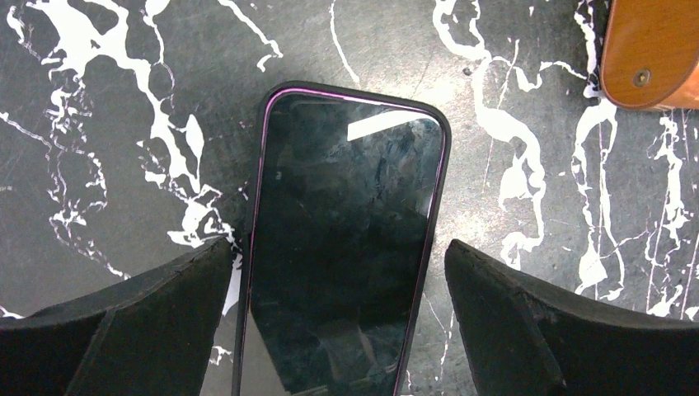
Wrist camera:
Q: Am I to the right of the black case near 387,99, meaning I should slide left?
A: Nope
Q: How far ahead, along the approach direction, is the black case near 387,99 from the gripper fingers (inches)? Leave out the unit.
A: 1.4
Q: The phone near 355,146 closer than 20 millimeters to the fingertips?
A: Nope
